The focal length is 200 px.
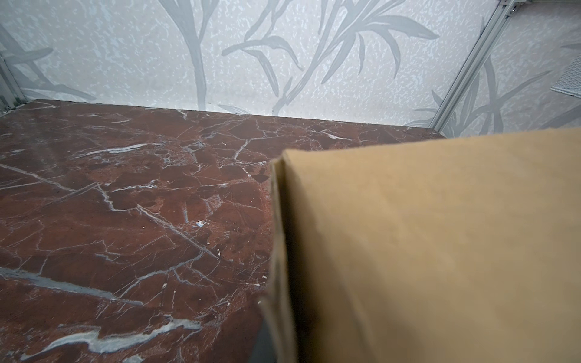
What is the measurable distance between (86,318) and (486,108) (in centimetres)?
95.9

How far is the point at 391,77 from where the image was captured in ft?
2.092

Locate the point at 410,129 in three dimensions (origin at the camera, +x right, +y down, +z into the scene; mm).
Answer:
(407, -158, 688)

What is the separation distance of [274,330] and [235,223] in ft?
0.739

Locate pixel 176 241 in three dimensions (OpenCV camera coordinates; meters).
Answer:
(-0.137, 0.070, 0.247)

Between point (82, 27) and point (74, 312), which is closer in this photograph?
point (74, 312)

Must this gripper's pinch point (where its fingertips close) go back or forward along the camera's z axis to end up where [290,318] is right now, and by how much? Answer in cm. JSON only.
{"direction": "back", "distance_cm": 2.4}

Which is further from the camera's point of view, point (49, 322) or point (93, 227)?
point (93, 227)

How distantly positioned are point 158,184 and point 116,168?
0.259 ft

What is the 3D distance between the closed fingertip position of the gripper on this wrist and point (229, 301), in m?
0.144

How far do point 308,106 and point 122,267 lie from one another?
0.562 m

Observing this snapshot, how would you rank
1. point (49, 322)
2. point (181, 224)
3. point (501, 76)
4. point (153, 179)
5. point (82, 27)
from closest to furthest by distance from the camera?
point (49, 322), point (181, 224), point (153, 179), point (82, 27), point (501, 76)

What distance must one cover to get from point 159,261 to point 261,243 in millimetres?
116

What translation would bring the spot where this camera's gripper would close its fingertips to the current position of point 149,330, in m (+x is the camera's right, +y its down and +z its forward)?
(-0.123, 0.074, 0.084)

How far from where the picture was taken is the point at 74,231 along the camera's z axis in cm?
23.6

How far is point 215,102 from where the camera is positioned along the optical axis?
0.563m

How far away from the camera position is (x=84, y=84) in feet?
1.572

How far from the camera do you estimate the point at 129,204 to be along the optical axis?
0.912 ft

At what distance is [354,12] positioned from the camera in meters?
0.518

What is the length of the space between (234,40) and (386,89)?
47.5 centimetres

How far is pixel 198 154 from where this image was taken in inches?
15.26

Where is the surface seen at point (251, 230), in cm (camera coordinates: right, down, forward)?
(-5.1, 6.5, 27.7)

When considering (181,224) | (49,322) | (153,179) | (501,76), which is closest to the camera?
(49,322)

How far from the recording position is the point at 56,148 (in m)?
0.336

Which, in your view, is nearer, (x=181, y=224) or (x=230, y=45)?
(x=181, y=224)

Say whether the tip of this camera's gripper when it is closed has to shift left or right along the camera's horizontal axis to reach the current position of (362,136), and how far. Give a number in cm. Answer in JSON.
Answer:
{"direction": "right", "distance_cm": 20.9}

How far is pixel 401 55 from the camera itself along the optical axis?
0.606 m
